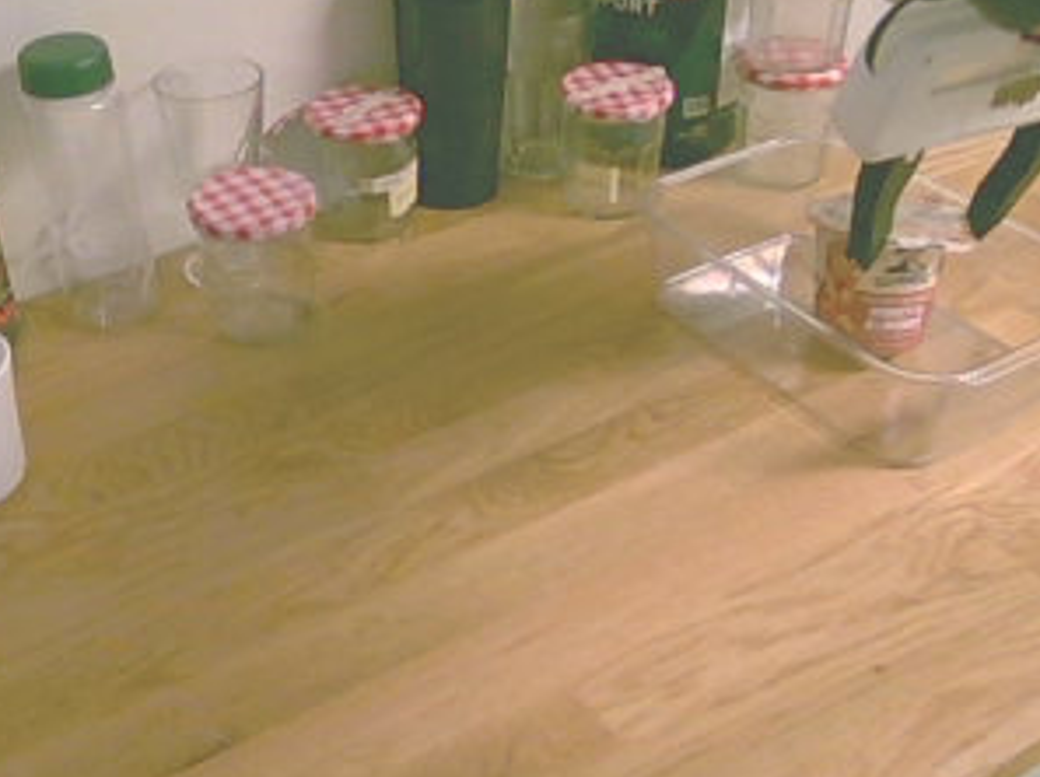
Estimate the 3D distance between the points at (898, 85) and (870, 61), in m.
0.018
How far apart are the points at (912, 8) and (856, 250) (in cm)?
18.0
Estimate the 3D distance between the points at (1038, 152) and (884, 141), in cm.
13.8
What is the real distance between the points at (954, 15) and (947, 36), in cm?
1.7
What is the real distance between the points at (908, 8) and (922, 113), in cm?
6.2
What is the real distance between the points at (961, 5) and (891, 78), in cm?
11.4
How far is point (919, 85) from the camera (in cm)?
68.7
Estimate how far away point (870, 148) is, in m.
0.709
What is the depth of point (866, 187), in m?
0.775
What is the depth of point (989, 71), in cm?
70.4
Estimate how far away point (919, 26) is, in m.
0.672
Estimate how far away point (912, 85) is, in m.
0.684
